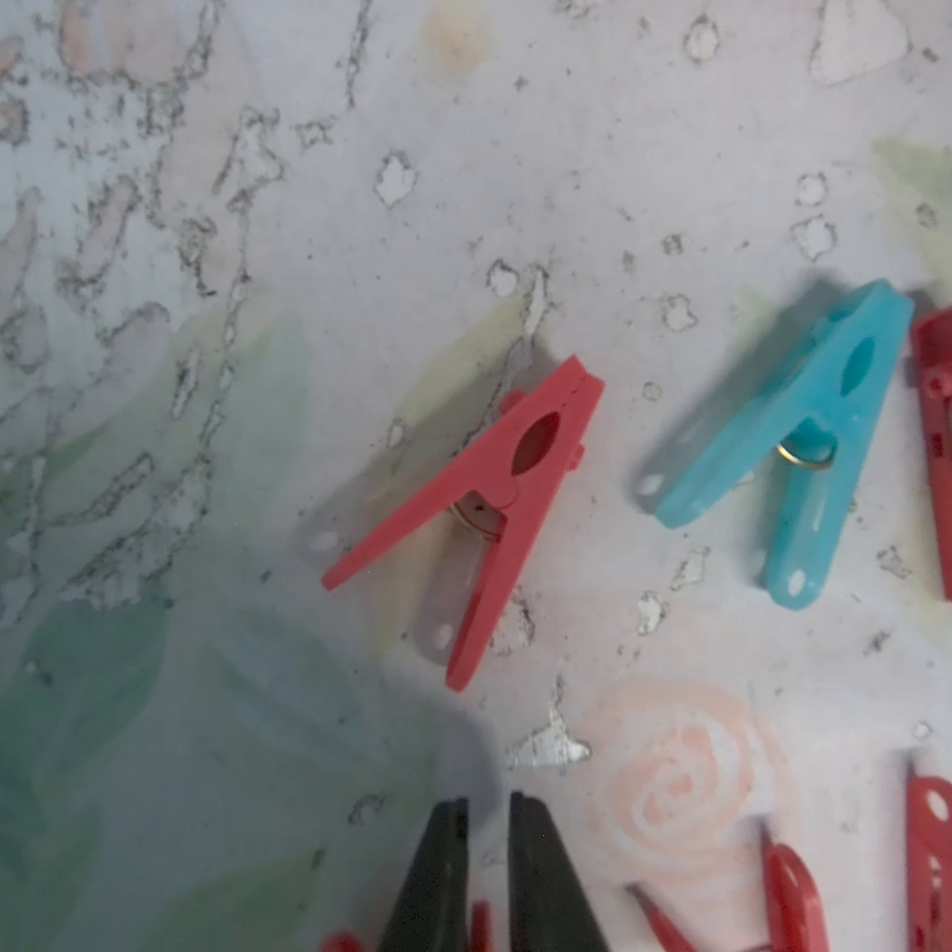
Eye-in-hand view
Q: Does the end effector need a leftward or rightward shift to align with the teal pin near (818, 419)?
(A) right
(B) left
A: A
Q: Is 7 centimeters more than the distance from the fingertips to the loose red pin near (512, 496)?
(A) Yes
(B) No
A: A
Q: Looking at the wrist camera feed, what's the up/down separation between the teal pin near (818, 419) and the gripper's pointing line?
(A) 5.5 centimeters up
(B) 5.5 centimeters down
A: A
